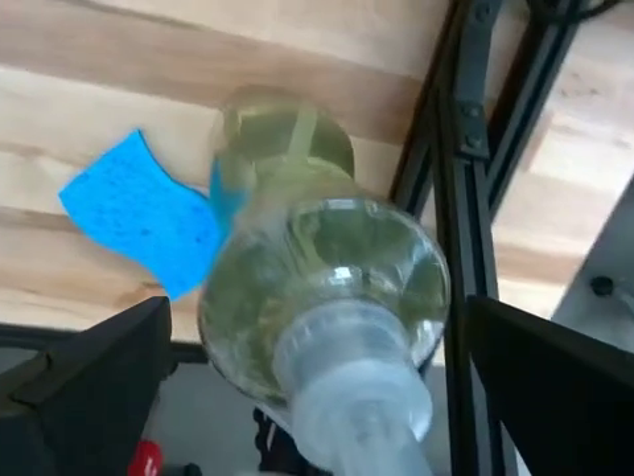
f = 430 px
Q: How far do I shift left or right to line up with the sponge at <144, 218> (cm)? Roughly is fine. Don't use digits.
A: left ten centimetres
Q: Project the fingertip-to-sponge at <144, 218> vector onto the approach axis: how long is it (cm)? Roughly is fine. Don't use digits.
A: seventeen centimetres
